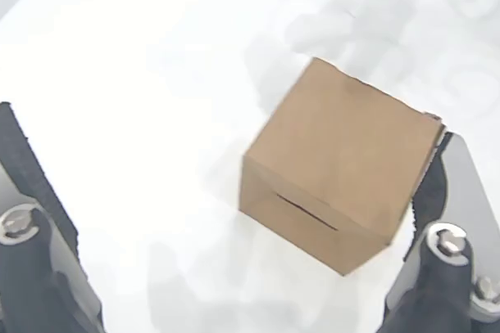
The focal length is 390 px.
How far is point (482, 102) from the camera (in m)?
0.320
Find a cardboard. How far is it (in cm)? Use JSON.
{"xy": [334, 168], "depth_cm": 19.5}
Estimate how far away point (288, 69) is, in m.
0.329
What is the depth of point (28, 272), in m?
0.075
